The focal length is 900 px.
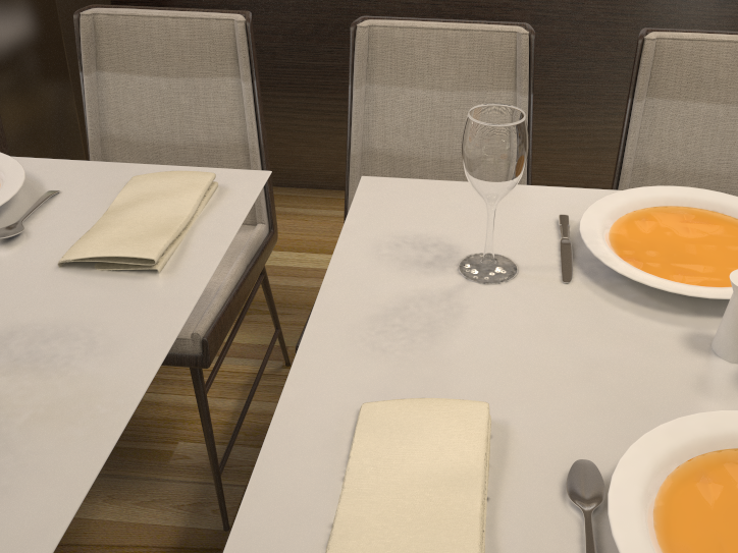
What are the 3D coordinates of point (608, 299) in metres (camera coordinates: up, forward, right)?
(-0.03, 1.17, 0.31)

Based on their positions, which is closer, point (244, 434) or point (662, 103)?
point (662, 103)

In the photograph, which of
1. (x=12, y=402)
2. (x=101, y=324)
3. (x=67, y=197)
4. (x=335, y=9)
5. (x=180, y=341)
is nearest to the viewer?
(x=12, y=402)

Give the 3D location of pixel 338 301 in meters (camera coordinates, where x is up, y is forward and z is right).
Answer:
(-0.03, 1.18, -0.04)

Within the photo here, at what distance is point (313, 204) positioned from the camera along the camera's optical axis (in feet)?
10.1

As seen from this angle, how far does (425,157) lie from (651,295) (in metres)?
0.77

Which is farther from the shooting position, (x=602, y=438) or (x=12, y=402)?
(x=12, y=402)

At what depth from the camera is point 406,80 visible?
70.7 inches

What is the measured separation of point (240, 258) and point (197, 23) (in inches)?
18.8

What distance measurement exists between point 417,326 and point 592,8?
189 cm

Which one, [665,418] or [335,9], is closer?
[665,418]

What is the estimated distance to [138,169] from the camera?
1534 millimetres

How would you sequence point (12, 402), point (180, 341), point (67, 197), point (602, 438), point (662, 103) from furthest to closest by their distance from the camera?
1. point (662, 103)
2. point (180, 341)
3. point (67, 197)
4. point (12, 402)
5. point (602, 438)

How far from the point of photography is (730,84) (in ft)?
5.56

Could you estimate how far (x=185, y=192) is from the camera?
1.41 m

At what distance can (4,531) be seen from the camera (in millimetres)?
869

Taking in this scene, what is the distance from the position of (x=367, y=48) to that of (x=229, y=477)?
955 mm

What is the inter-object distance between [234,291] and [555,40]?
4.97ft

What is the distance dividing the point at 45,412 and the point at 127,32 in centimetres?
106

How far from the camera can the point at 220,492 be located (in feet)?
5.95

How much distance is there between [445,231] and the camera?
1.34 m

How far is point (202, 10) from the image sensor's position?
1.84 meters

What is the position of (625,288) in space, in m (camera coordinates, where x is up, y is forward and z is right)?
(-0.02, 1.20, 0.34)
